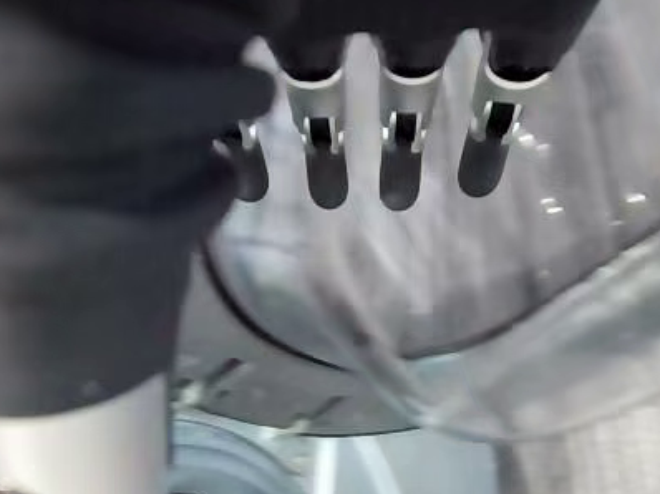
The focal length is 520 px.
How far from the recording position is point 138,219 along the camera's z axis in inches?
2.60

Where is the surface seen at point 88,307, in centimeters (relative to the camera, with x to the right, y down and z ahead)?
(-3.0, 0.8, 6.9)

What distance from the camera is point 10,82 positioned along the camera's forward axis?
5.4cm

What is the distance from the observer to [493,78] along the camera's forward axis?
12.9 cm

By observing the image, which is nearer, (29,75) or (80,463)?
(29,75)

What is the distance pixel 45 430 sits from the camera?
7.6 centimetres

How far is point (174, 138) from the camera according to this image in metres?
0.066

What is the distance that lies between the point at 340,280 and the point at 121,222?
0.216 m

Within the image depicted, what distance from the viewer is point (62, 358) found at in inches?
2.80

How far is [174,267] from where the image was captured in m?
0.074

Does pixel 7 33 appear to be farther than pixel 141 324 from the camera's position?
No

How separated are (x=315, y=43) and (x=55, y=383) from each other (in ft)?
0.281

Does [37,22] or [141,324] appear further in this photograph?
[141,324]

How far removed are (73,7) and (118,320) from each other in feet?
0.122

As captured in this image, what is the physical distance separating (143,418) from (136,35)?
55 mm

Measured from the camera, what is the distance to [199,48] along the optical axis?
63mm

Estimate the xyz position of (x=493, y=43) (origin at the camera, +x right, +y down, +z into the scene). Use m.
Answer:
(0.036, -0.044, 0.115)

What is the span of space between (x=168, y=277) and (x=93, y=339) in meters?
0.012

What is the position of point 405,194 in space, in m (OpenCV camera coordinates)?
(0.029, -0.020, 0.201)

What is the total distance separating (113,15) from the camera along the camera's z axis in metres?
0.055

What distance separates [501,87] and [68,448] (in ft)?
0.389
